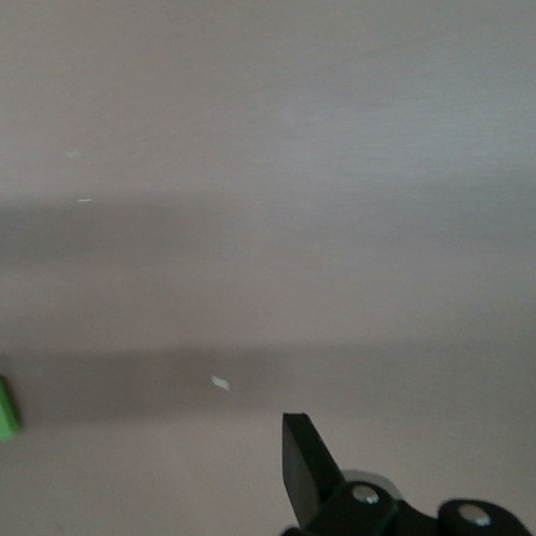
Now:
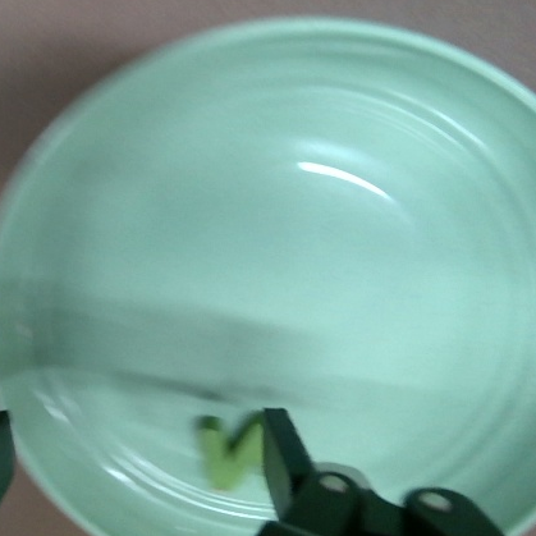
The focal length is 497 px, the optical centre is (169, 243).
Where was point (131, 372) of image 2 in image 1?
out of view
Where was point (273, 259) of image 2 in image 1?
out of view
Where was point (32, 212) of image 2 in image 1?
out of view
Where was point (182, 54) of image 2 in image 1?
out of view
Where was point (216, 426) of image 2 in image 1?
out of view
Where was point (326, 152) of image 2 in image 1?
out of view
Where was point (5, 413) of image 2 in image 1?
on the gripper
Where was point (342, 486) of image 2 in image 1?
on the gripper
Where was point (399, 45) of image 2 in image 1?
out of view
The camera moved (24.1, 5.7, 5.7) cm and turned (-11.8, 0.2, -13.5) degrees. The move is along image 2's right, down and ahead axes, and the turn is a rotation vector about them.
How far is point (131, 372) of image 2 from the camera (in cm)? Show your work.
Match in image 1: out of view, so can't triangulate
Depth by eye ≈ 18.5 cm
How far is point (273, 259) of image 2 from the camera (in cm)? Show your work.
Match in image 1: out of view, so can't triangulate
Depth by eye ≈ 16.8 cm
